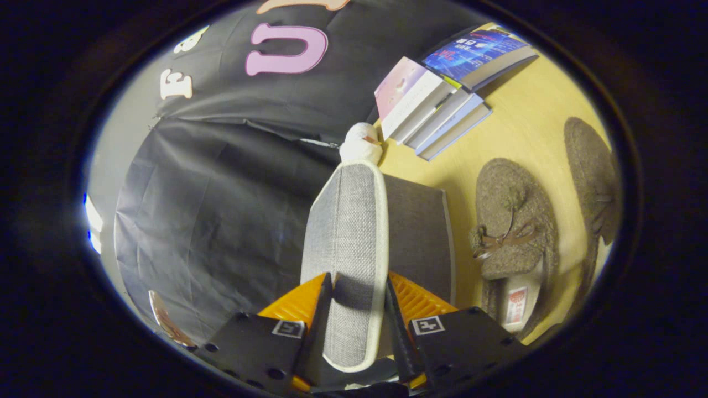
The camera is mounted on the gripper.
Report the depth value at the point at [428, 99]. -> Approximately 229 mm.
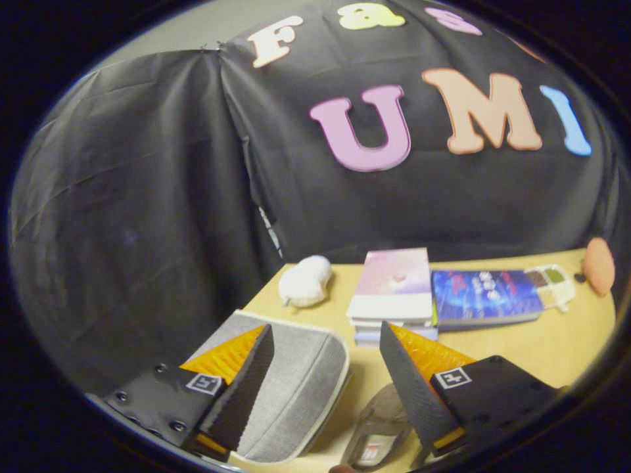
Report the depth value at the point at [430, 98]. -> Approximately 481 mm.
